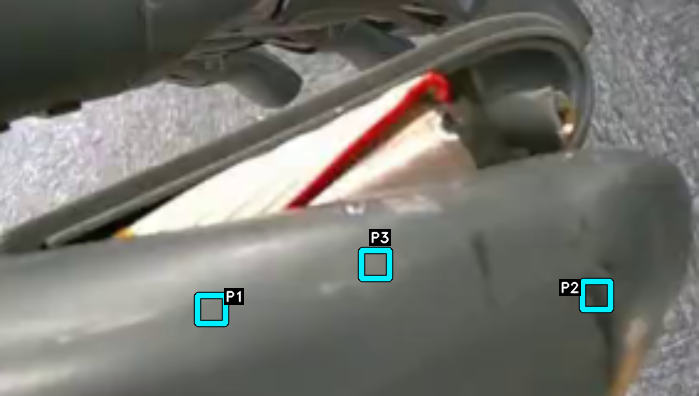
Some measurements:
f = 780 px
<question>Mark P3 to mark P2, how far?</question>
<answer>0.028m</answer>
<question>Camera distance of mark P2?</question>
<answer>0.094m</answer>
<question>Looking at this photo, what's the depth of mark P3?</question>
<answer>0.090m</answer>
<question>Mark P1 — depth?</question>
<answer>0.086m</answer>
